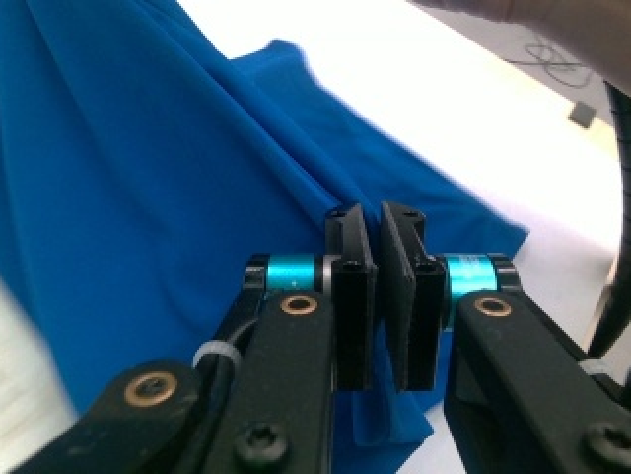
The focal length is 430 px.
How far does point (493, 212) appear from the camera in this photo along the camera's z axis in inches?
9.73

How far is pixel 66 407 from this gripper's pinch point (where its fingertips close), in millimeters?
116

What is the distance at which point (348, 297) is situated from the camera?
88mm

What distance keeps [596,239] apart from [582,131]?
0.445 feet

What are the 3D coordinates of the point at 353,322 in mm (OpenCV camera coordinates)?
(8, 18, 89)

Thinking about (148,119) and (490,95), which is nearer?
(148,119)

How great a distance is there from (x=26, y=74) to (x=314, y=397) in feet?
0.568

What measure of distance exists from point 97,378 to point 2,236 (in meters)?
0.074

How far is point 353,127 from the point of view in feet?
0.874

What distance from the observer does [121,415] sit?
0.054 metres

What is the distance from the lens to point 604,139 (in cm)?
35.3

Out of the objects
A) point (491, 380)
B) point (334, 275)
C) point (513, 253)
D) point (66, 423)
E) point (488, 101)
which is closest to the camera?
point (491, 380)

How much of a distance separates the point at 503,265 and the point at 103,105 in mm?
149

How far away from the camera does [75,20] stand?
0.156m

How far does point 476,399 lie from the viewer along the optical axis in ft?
0.232

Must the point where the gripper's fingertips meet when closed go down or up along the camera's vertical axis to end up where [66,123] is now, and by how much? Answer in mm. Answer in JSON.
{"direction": "up", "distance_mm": 45}

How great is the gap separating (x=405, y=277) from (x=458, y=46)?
0.382 meters

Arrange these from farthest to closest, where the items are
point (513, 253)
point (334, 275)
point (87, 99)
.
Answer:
1. point (513, 253)
2. point (87, 99)
3. point (334, 275)

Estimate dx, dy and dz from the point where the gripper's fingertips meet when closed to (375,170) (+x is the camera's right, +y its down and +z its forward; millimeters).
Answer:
(21, -41, 140)

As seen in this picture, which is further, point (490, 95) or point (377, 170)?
point (490, 95)

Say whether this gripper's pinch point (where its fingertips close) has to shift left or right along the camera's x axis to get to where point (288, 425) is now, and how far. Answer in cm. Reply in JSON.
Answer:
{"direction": "left", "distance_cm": 1.8}

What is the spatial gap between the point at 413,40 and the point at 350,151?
0.615 ft

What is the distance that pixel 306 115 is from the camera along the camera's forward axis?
0.267m

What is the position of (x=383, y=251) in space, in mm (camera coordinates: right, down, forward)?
(18, 4, 110)

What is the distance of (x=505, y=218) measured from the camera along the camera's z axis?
25.0cm

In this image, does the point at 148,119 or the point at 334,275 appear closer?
the point at 334,275

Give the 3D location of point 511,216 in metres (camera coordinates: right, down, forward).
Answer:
(0.121, -0.013, 0.258)
